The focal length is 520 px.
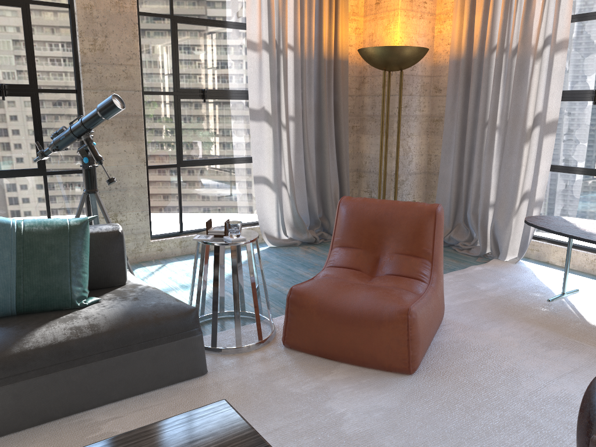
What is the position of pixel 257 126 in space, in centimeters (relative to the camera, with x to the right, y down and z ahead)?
(-37, -90, 477)

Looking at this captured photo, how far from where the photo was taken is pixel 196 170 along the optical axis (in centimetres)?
472

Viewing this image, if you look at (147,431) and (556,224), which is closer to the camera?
(147,431)

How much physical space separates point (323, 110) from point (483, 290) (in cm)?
229

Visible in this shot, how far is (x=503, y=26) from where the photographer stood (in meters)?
4.41

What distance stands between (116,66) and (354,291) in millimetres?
2709

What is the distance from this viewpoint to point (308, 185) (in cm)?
506

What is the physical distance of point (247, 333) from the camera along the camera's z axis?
3080 mm

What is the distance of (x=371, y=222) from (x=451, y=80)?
2475 mm

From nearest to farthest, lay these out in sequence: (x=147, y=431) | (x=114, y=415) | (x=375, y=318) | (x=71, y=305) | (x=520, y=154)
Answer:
1. (x=147, y=431)
2. (x=114, y=415)
3. (x=71, y=305)
4. (x=375, y=318)
5. (x=520, y=154)

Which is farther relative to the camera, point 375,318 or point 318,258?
point 318,258

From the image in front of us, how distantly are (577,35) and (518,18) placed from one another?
1.57ft

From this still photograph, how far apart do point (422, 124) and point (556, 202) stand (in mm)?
1571

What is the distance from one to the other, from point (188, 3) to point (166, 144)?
3.95 feet

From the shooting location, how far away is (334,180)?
5211 millimetres

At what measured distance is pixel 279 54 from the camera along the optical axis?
185 inches

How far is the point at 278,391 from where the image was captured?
96.8 inches

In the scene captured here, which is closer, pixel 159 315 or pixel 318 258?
pixel 159 315

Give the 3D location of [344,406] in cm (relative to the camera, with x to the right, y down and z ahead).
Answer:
(21, 82, 232)

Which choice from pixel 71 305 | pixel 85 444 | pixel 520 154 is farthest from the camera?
pixel 520 154

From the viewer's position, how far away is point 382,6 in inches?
202

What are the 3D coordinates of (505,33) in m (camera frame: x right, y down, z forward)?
(1.78, -1.63, 4.43)

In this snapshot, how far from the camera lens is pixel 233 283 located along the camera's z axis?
2.81m
